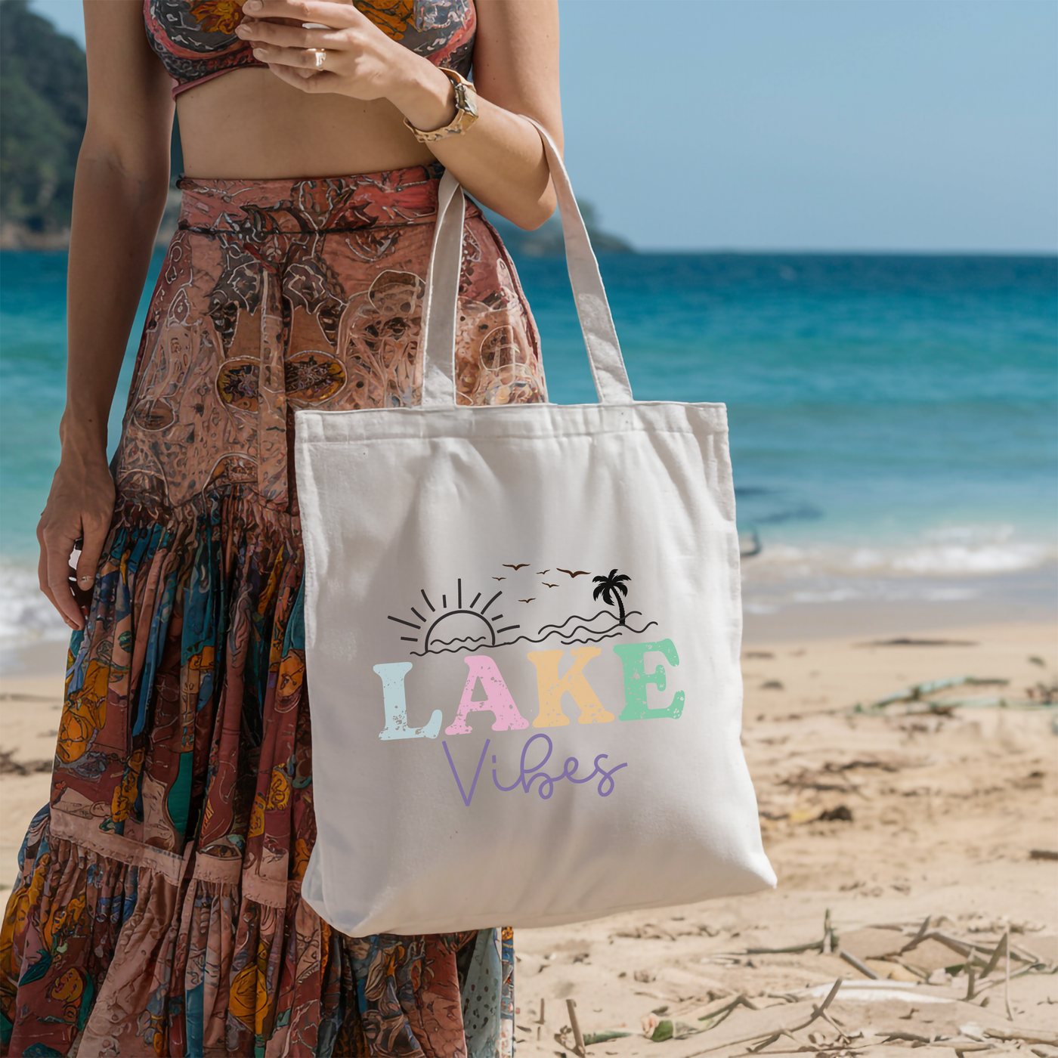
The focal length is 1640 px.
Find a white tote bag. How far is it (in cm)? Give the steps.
Pixel: (524, 643)
Endpoints: (530, 923), (542, 135)
Span in pixels = √((542 - 530)² + (923 - 135)²) = 788 px
True span ≈ 66.0 cm
Distance from the camera = focal length × true span / span in pixels = 1640 × 66.0 / 788 = 137.4 cm
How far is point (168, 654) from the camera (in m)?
1.53
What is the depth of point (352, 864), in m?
1.37
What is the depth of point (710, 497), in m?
1.43
